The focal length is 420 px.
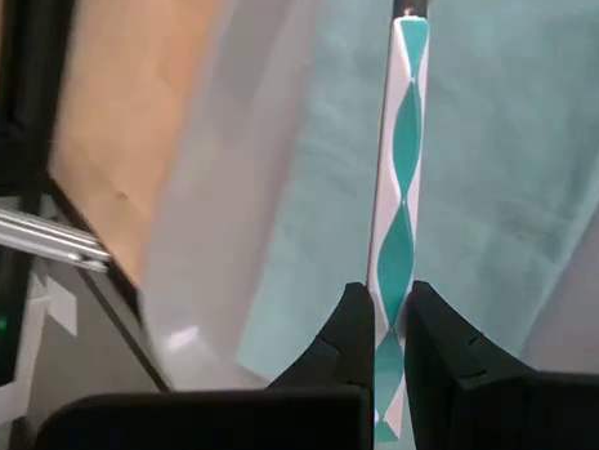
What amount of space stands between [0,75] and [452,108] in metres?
0.370

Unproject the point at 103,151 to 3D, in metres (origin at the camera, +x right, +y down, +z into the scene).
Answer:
(-0.139, -0.052, 0.314)

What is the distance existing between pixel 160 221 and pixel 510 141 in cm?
18.2

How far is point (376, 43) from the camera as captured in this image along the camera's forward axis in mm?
155

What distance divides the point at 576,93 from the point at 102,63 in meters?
0.292

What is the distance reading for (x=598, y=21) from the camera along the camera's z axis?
0.112 metres

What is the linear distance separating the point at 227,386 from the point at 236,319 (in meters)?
0.037

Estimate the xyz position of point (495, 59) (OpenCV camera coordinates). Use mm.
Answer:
(65, -55, 132)

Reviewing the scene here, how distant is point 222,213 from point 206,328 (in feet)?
0.223

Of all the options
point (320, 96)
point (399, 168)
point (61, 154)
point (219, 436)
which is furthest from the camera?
point (61, 154)

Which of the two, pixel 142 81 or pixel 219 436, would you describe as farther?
pixel 142 81

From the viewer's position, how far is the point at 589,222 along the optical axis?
120mm

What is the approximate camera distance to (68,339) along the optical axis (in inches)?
98.31

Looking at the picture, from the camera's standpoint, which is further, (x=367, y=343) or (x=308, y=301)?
(x=308, y=301)

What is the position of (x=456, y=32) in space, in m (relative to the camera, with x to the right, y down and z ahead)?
(0.054, -0.066, 0.138)

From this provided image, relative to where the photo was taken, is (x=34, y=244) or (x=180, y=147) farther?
(x=34, y=244)

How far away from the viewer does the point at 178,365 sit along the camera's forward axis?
9.64 inches

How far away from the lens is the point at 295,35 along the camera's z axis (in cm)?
18.2

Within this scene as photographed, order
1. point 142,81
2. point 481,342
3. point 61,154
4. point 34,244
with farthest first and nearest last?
point 61,154, point 34,244, point 142,81, point 481,342

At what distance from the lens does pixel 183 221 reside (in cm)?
23.5

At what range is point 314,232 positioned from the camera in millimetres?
191

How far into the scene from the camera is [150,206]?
28.3 centimetres

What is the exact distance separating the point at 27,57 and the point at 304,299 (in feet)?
0.962
